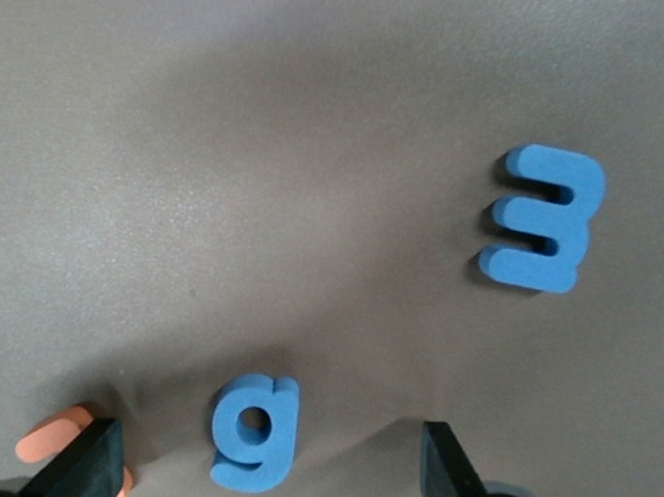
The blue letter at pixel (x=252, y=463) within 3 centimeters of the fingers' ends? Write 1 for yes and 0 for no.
1
